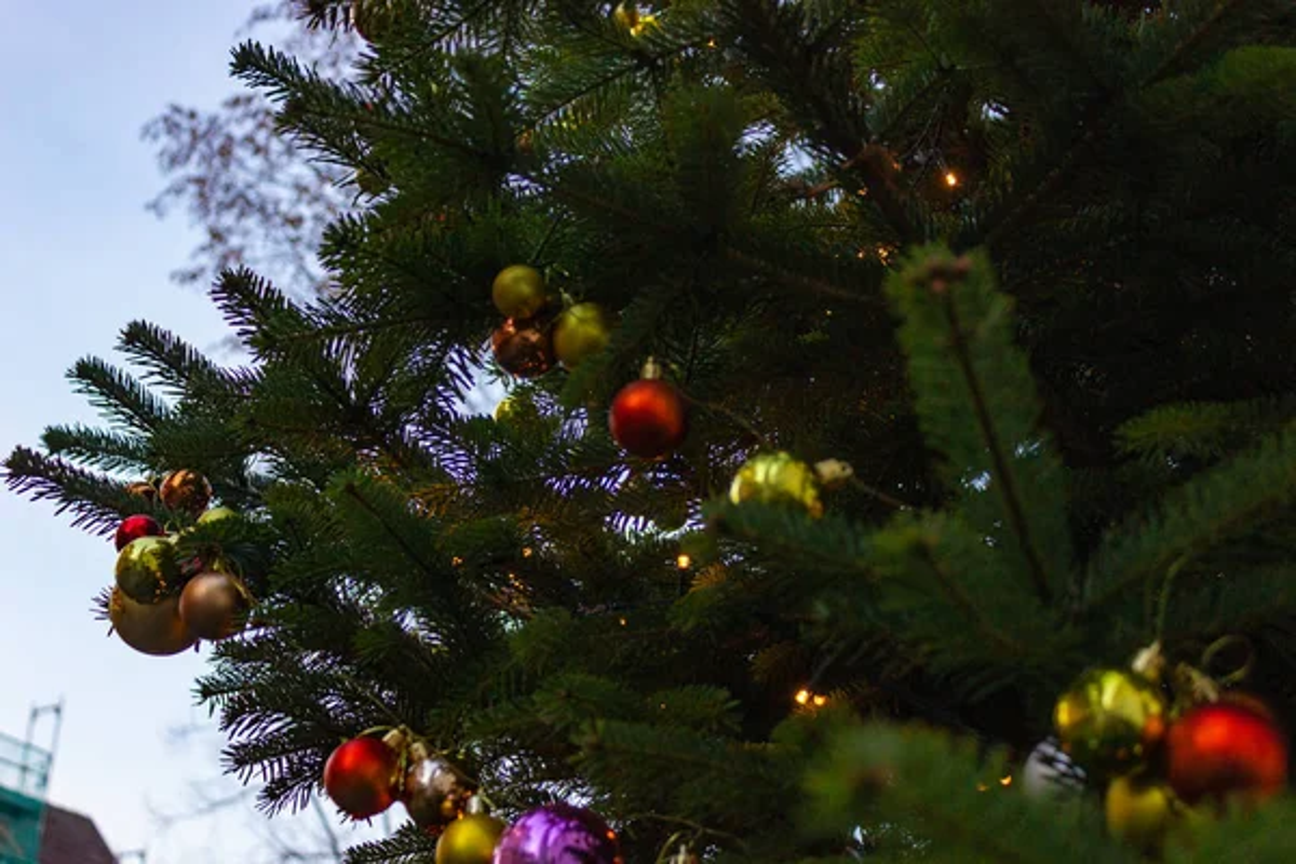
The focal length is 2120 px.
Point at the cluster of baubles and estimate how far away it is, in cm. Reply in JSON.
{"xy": [1167, 748], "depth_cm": 123.7}
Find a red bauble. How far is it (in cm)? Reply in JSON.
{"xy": [1225, 752], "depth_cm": 119.1}
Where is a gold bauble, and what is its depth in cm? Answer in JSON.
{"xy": [1111, 720], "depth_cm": 123.3}
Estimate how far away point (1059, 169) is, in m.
1.648
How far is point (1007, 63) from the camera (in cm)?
169.7
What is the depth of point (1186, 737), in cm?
120.9
